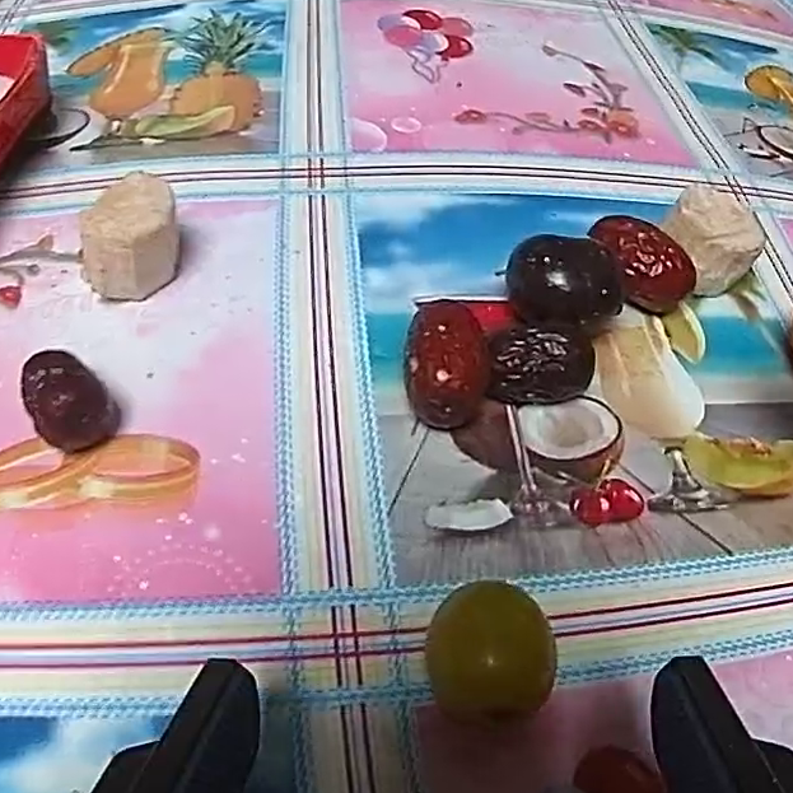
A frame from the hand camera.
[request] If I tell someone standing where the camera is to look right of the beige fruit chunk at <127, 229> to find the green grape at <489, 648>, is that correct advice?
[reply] yes
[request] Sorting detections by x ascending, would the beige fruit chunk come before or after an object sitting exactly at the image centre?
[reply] before
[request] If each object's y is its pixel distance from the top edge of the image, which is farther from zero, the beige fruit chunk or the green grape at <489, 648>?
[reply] the green grape
